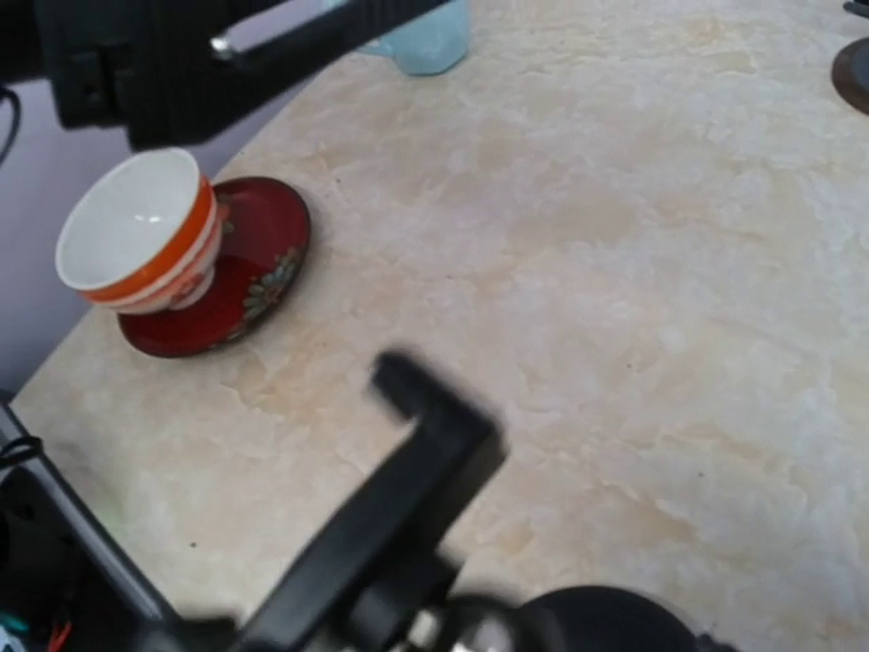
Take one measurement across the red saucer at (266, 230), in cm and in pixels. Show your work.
Actual span ≈ 14.9 cm
Edge pixels: (164, 356), (289, 188)
Apparent span = √((289 − 164)² + (356 − 188)²) = 209 px
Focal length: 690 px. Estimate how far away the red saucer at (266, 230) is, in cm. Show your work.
Distance from the camera = focal length × actual span ÷ apparent span = 690 × 14.9 ÷ 209 = 49.2 cm
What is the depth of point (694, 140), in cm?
42.9
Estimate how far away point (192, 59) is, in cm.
13.1
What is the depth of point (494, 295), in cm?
40.8
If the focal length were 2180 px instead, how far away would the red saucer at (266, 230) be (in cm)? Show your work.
Distance from the camera = focal length × actual span ÷ apparent span = 2180 × 14.9 ÷ 209 = 155.4 cm
